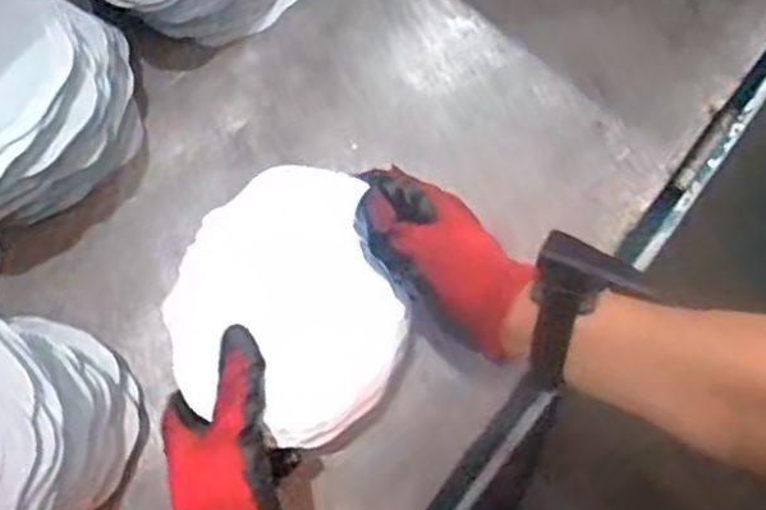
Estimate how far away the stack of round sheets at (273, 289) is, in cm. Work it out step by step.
Opposite edges: (286, 165), (286, 448)
Actual size: about 17.5 cm
Size in pixels = 448 - 165 = 283 px
Focal length: about 840 px
Distance from the camera = focal length * actual size / size in pixels = 840 * 17.5 / 283 = 51.9 cm
